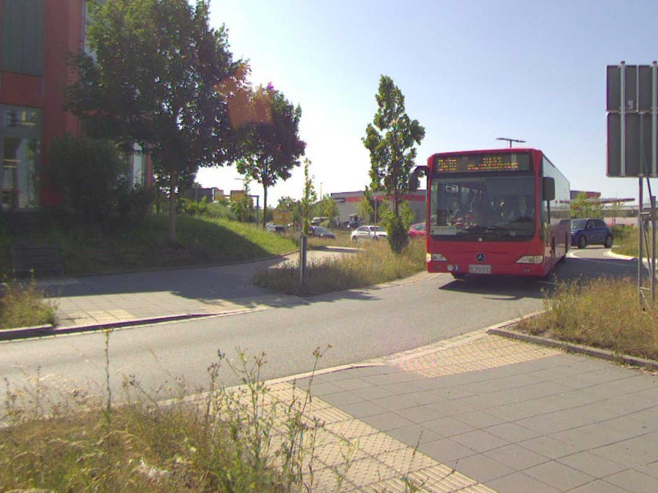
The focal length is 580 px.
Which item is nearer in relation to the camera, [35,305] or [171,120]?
[35,305]

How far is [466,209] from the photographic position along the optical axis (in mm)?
15095

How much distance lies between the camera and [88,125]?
15954mm

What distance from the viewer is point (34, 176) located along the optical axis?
21.3 meters

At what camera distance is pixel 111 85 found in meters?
15.5

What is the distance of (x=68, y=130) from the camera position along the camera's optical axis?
19.4 metres

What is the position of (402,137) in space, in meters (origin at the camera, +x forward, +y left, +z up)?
(19.19, -2.48, 3.52)

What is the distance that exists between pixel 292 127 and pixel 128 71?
1642 centimetres

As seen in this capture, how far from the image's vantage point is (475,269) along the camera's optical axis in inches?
604

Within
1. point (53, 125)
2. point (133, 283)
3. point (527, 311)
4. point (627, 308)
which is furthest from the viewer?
point (53, 125)

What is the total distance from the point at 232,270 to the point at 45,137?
11.2 m

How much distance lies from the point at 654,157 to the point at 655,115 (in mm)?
552

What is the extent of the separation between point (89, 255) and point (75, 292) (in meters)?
4.66

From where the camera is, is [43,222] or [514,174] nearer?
[514,174]

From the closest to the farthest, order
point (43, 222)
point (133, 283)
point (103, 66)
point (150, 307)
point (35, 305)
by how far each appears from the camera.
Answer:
point (35, 305) → point (150, 307) → point (133, 283) → point (103, 66) → point (43, 222)

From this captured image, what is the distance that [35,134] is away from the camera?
834 inches

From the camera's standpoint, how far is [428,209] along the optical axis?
12877 mm

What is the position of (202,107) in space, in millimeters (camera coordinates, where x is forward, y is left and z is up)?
(16176, 3532, 3757)

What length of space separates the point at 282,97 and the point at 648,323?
26967mm

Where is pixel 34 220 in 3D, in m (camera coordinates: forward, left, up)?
(19.25, 9.62, 0.85)

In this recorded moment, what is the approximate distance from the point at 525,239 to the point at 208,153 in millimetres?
9251

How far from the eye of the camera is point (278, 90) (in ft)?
101

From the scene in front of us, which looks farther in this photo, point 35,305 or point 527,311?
point 35,305
